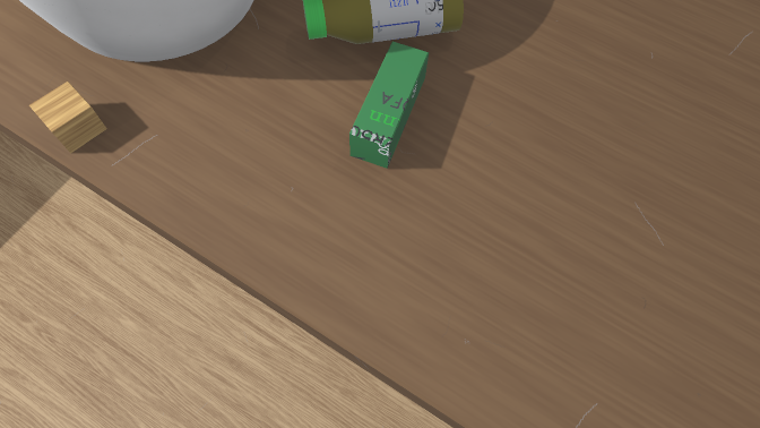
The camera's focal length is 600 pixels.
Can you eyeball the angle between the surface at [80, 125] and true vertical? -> 0°
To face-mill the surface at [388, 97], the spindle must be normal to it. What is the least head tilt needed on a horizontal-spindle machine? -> 90°
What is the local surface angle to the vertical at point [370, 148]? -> 0°
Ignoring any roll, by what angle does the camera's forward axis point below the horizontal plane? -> 67°
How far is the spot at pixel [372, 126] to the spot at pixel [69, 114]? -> 19 centimetres
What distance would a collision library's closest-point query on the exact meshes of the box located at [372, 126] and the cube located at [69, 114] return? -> 17 centimetres
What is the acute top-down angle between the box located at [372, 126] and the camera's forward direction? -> 17°
